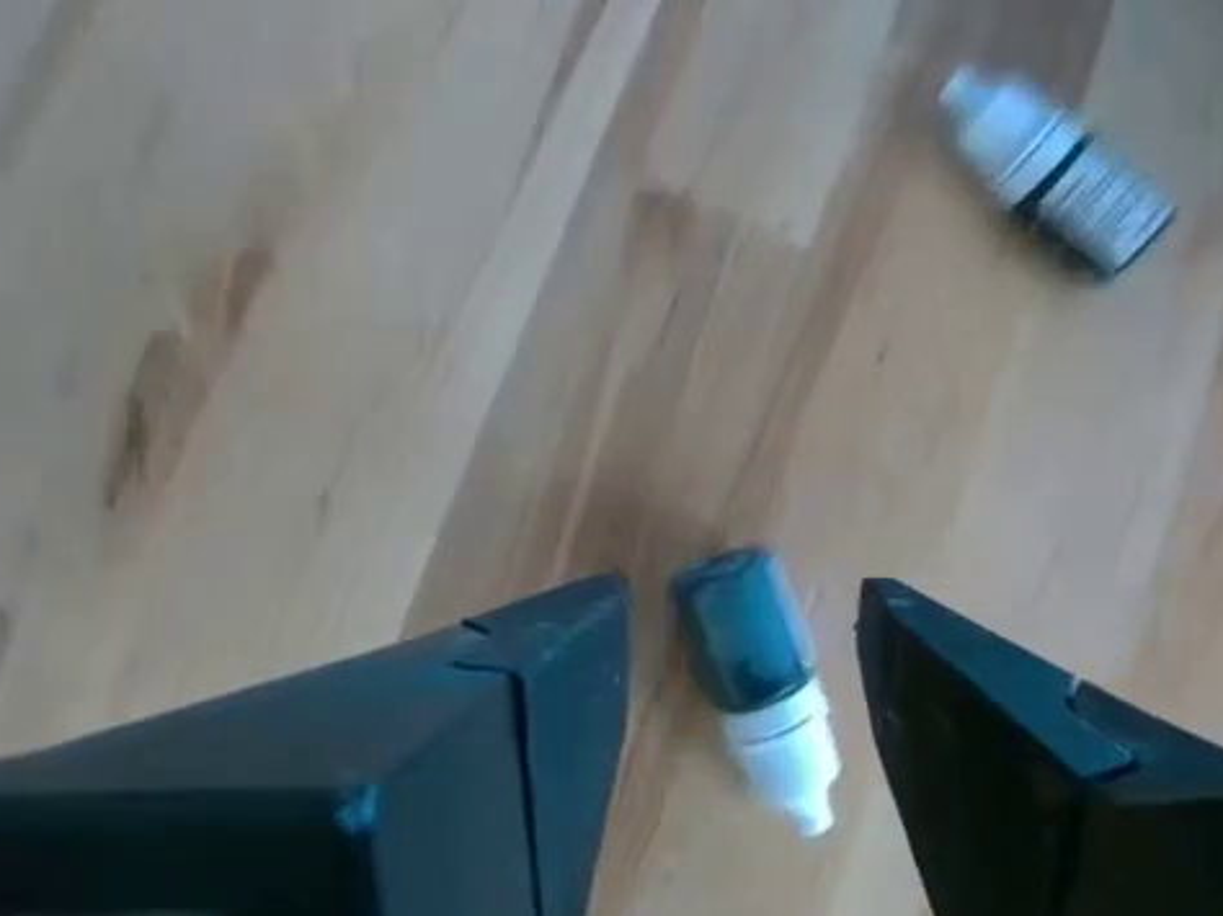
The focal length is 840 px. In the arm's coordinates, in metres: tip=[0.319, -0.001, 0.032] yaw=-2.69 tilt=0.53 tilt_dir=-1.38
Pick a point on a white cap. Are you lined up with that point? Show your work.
White cap: at (788, 752)
Where the gripper would land: (713, 605)
Error right in the image ≈ 0.013 m
Error up in the image ≈ -0.024 m
Image right, in the arm's axes = (cos(yaw), sin(yaw)) = (cos(-2.69), sin(-2.69)) = (-0.900, -0.436)
Image up, in the arm's axes = (-sin(yaw), cos(yaw)) = (0.436, -0.900)
Move = error right × image right + error up × image up = 0.013 × (-0.900, -0.436) + (-0.024) × (0.436, -0.900) = (-0.022, 0.016) m
Target = tip + move = (0.319, -0.001) + (-0.022, 0.016) = (0.297, 0.015) m
Distance to move = √((-0.022)² + 0.016²) = 0.027 m
Lined up (within 0.02 m)? 0.027 ≥ 0.02, so no
